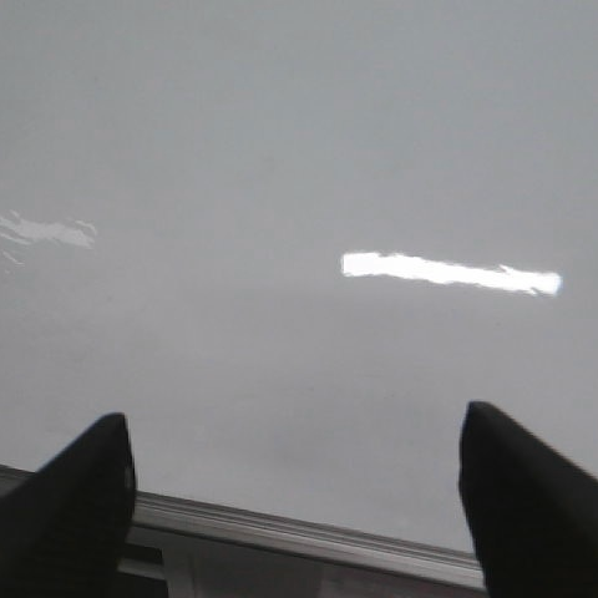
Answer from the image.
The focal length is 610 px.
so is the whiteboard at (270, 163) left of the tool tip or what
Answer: yes
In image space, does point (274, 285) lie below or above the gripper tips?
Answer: above
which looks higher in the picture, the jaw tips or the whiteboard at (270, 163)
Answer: the whiteboard at (270, 163)
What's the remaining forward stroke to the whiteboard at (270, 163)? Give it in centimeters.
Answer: approx. 25.7cm
